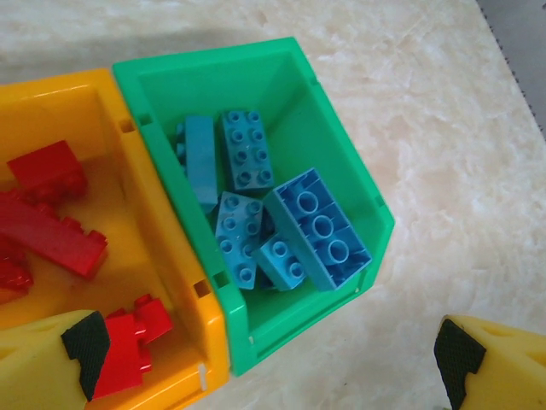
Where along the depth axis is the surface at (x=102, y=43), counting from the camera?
10.1in
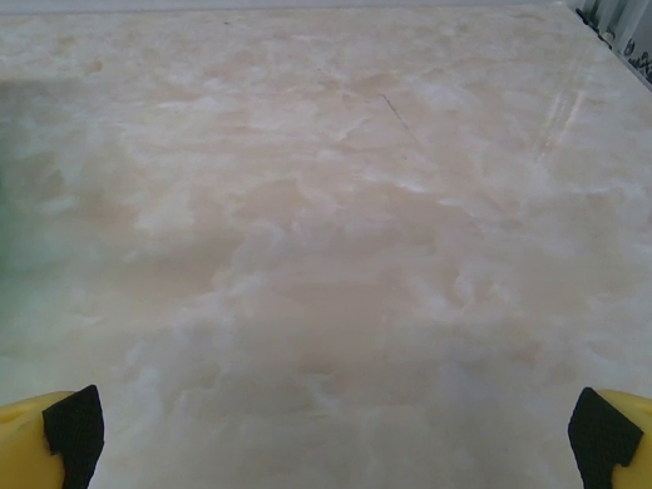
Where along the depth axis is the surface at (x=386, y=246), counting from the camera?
9.0in
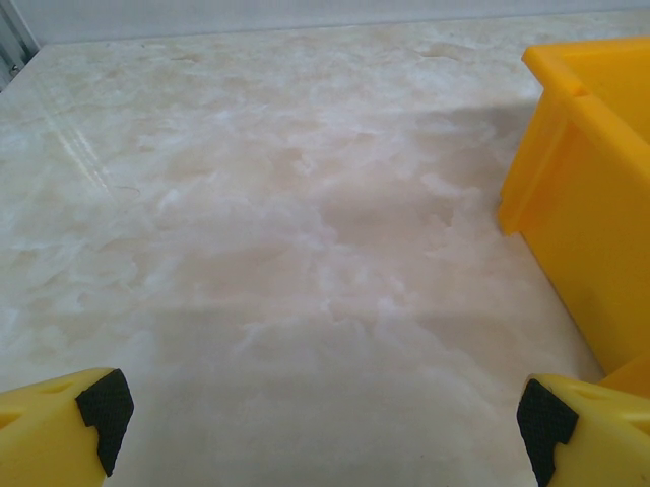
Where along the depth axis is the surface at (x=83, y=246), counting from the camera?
8.5in
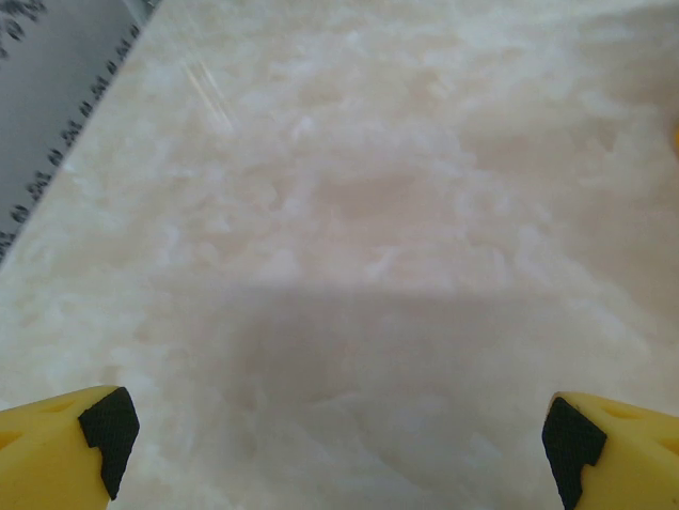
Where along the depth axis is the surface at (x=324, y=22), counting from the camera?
11.9in
